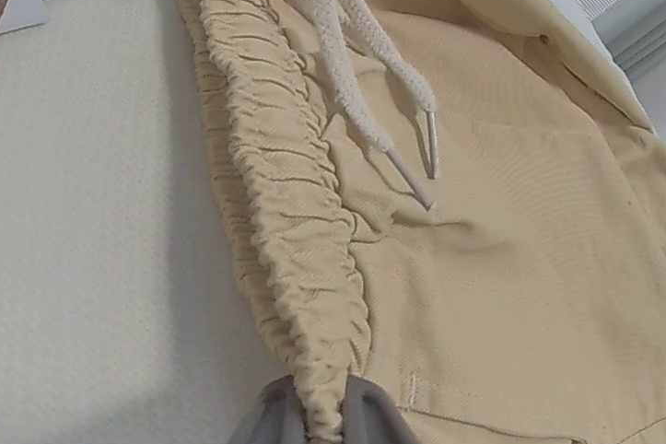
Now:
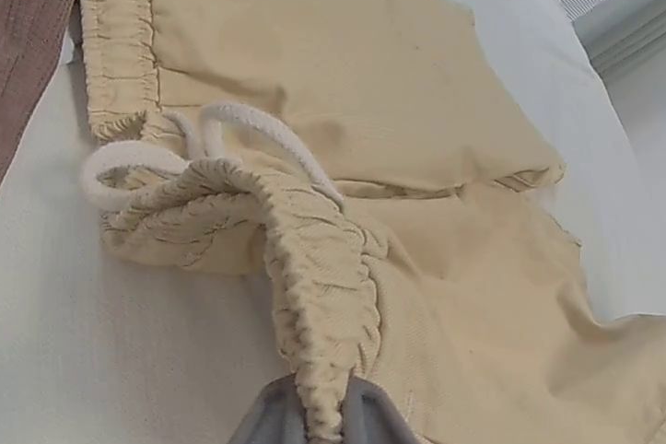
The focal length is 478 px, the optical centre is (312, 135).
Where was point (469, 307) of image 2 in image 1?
[624, 364]
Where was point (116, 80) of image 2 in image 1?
moved
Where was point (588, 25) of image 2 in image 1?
[594, 34]
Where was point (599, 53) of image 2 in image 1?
[606, 63]
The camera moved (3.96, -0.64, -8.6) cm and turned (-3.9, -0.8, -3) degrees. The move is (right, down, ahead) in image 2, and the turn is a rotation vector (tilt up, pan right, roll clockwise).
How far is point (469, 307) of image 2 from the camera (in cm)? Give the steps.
Match in image 1: (624, 364)
Lens distortion: too large to triangulate
Depth by eye ≈ 26.0 cm
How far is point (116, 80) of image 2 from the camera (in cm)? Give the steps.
Match in image 1: it moved, so can't triangulate
Depth by eye ≈ 17.7 cm
